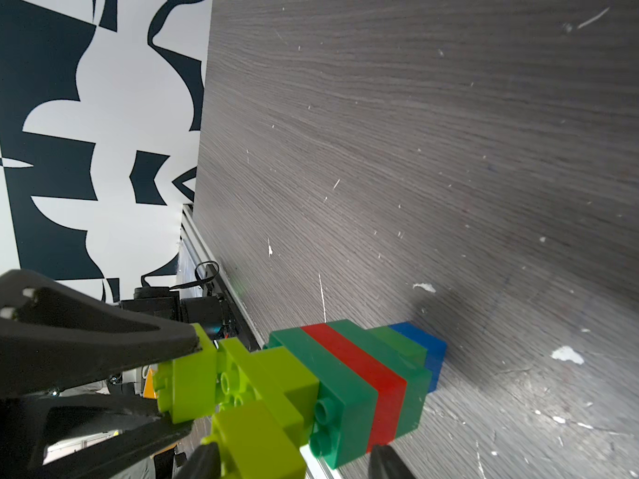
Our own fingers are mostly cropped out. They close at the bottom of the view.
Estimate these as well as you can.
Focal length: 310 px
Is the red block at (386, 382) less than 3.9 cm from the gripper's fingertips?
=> no
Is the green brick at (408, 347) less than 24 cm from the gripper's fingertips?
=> yes
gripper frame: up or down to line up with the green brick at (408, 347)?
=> down
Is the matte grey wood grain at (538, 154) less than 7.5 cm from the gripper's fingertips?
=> no
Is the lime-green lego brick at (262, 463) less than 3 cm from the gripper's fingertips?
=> yes
